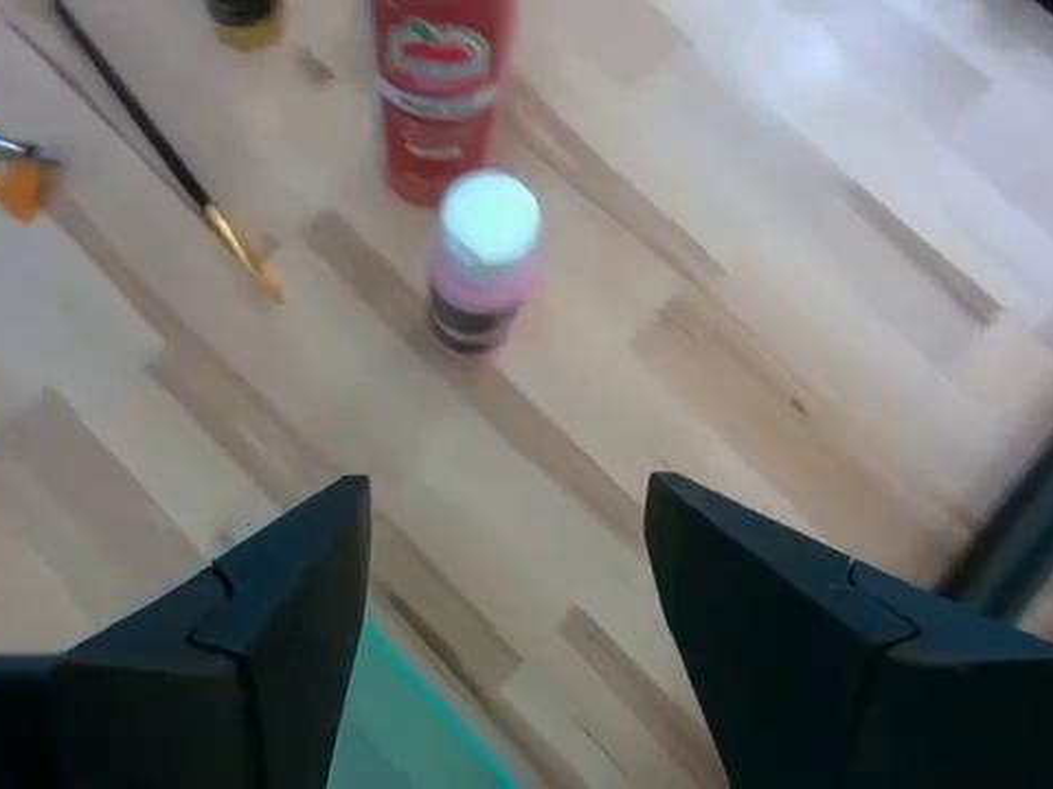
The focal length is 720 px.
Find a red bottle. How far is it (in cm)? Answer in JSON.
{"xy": [442, 95], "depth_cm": 22.4}
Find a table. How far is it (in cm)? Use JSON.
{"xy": [746, 329], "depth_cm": 29.8}
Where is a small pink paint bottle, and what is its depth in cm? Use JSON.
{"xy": [483, 264], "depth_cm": 19.4}
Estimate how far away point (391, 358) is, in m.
0.288
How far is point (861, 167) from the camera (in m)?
0.316
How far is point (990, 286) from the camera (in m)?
0.306
